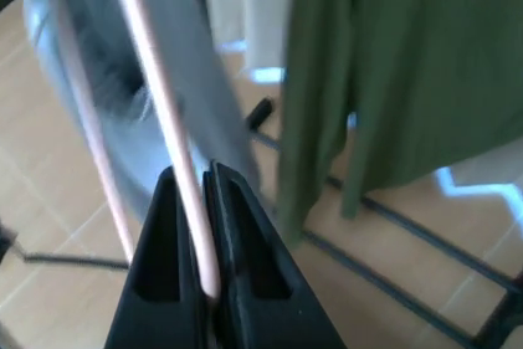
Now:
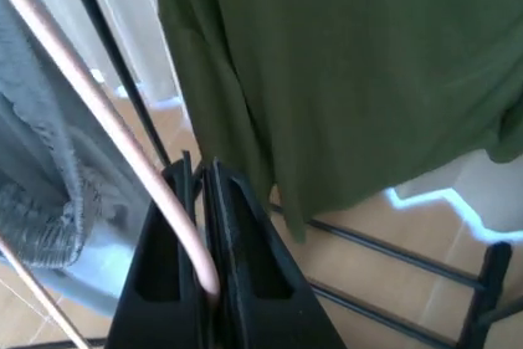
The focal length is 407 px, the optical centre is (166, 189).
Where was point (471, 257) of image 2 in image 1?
[513, 259]
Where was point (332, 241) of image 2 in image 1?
[372, 218]
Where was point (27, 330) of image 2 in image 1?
[53, 242]
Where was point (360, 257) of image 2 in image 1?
[396, 236]
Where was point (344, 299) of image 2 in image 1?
[370, 274]
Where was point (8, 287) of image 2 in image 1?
[41, 199]
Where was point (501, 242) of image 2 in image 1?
out of view
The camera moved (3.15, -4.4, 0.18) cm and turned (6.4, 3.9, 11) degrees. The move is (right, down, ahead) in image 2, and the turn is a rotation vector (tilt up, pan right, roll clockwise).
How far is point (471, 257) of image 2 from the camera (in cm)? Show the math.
Match in image 1: (513, 259)
Lens distortion: too large to triangulate
Depth by eye: about 89.8 cm
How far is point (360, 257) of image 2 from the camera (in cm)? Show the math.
Match in image 1: (396, 236)
Lens distortion: small
Corrected for the turn = (396, 236) rotated by (-6.4, -3.9, -11) degrees = (372, 238)
Shift in y = 238 - 257 = -19 px
Pixels from centre = 238 - 189 = 49 px
Depth = (focal length * move down - pixels from centre * move ahead) / shift = (407 * (-4.4) - 49 * 0.18) / (-19) = (-1790.8 - 8.82) / (-19) = -1799.62 / (-19) = 94.7 cm
